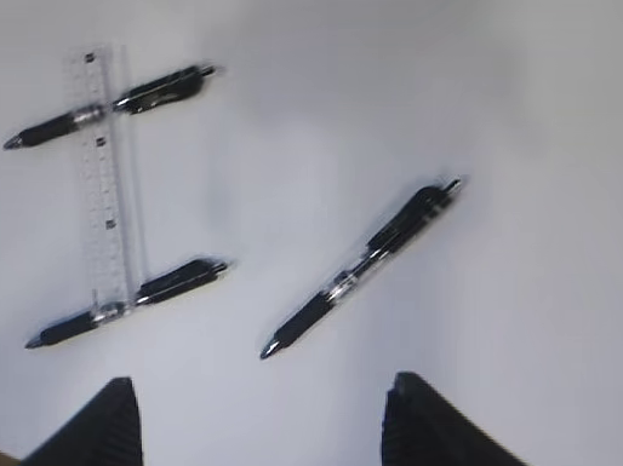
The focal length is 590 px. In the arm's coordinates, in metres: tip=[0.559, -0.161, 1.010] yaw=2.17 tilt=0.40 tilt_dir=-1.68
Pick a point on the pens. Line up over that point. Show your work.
Pens: pixel (358, 268)
Spot straight below the gripper: (368, 250)
Error right in the image ≈ -0.005 m
Error up in the image ≈ -0.010 m
Image right, in the arm's axes = (cos(yaw), sin(yaw)) = (cos(2.17), sin(2.17)) = (-0.564, 0.826)
Image up, in the arm's axes = (-sin(yaw), cos(yaw)) = (-0.826, -0.564)
Move = error right · image right + error up · image up = -0.005 · (-0.564, 0.826) + (-0.010) · (-0.826, -0.564) = (0.011, 0.002) m
Goal = tip + move = (0.559, -0.161) + (0.011, 0.002) = (0.570, -0.159) m
Distance to move = √(0.011² + 0.002²) = 0.011 m
Already lined up (within 0.02 m)? 0.011 < 0.02, so yes
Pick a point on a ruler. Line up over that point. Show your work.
Ruler: pixel (104, 183)
Spot straight below the gripper: (368, 250)
Error right in the image ≈ -0.164 m
Error up in the image ≈ 0.035 m
Image right, in the arm's axes = (cos(yaw), sin(yaw)) = (cos(2.17), sin(2.17)) = (-0.564, 0.826)
Image up, in the arm's axes = (-sin(yaw), cos(yaw)) = (-0.826, -0.564)
Move = error right · image right + error up · image up = -0.164 · (-0.564, 0.826) + 0.035 · (-0.826, -0.564) = (0.064, -0.155) m
Goal = tip + move = (0.559, -0.161) + (0.064, -0.155) = (0.623, -0.316) m
Distance to move = √(0.064² + (-0.155)²) = 0.168 m
Already lined up (within 0.02 m)? 0.168 ≥ 0.02, so no
